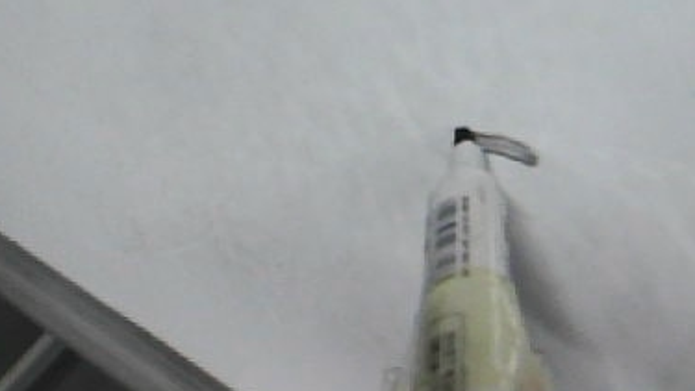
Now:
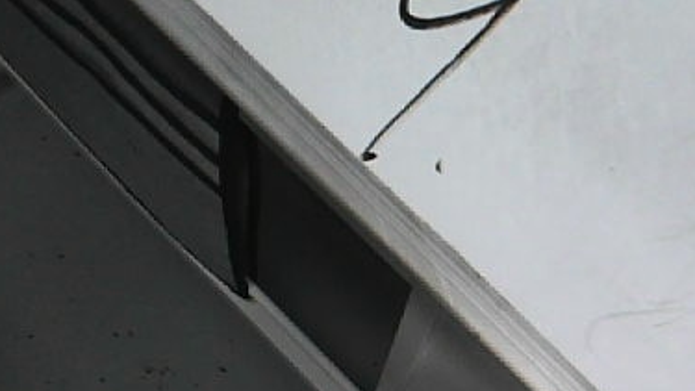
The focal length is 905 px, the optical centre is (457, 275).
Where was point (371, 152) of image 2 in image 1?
out of view
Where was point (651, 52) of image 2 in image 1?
out of view
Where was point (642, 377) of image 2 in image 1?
out of view
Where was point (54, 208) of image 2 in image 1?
out of view
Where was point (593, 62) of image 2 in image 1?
out of view
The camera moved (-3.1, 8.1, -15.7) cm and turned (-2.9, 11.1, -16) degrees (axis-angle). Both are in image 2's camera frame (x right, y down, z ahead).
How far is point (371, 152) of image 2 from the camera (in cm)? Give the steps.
In image 1: out of view, so can't triangulate
Depth ~ 37.4 cm
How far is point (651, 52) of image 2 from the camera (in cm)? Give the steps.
In image 1: out of view, so can't triangulate
Depth ~ 32.1 cm
